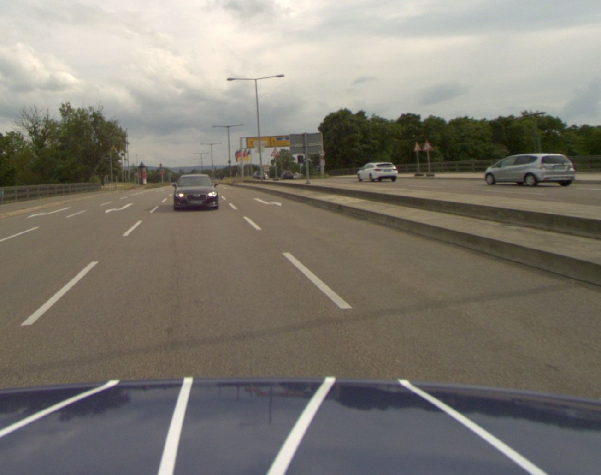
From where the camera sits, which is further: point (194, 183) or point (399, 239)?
point (194, 183)

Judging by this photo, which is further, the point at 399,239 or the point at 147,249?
the point at 399,239

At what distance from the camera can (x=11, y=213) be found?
16338mm

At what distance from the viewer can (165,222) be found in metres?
12.8

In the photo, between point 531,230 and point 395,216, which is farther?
point 395,216

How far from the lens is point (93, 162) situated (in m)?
42.7

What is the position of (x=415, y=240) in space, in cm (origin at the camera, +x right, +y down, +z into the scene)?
(230, 0, 1019)

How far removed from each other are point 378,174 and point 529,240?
25.0 m

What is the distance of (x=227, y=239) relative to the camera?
33.6 ft

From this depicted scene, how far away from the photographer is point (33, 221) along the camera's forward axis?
47.8 feet

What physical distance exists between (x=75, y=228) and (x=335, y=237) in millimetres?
7854

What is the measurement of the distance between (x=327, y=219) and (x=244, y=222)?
259cm

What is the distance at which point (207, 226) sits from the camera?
12441mm

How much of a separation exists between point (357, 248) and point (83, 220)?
33.6 feet

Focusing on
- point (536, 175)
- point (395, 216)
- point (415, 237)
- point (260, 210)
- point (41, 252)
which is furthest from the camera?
point (536, 175)

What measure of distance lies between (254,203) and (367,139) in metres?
60.1

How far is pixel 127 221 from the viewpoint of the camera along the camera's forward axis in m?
13.5

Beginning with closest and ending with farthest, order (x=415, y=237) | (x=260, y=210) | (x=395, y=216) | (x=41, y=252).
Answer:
(x=41, y=252), (x=415, y=237), (x=395, y=216), (x=260, y=210)

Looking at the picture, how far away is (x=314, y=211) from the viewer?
16.4m

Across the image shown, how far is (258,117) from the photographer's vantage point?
40.0 meters

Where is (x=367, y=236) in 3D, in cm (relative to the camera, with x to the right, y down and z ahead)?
(139, -6, 1059)

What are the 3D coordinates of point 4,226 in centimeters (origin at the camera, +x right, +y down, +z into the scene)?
(-1047, -17, 1302)

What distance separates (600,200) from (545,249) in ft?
31.5
